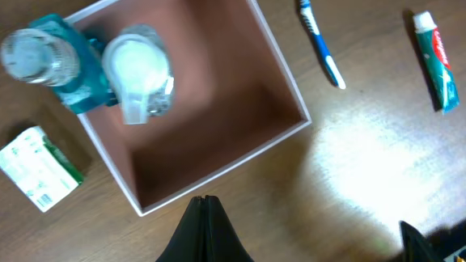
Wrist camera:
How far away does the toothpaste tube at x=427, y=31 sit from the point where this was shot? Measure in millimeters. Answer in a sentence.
The toothpaste tube at x=427, y=31 sits 347 mm from the camera.
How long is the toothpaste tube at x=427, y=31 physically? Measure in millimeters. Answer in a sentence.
In real life, the toothpaste tube at x=427, y=31 is about 145 mm long.
